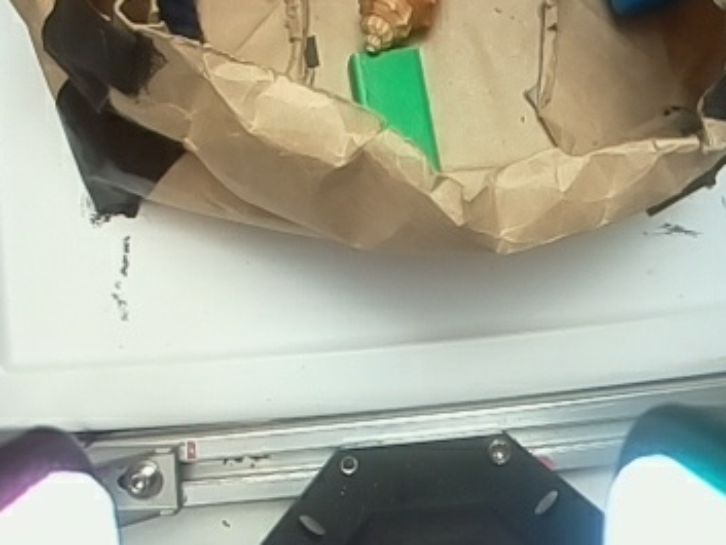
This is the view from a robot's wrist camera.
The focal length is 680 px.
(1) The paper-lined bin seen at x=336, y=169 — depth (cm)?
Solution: about 18.7 centimeters
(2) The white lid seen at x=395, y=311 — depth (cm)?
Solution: about 29.2 centimeters
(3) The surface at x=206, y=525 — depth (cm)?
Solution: about 29.2 centimeters
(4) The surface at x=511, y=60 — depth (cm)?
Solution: about 29.5 centimeters
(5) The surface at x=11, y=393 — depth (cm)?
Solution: about 29.0 centimeters
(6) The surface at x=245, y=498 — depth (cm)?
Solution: about 29.1 centimeters
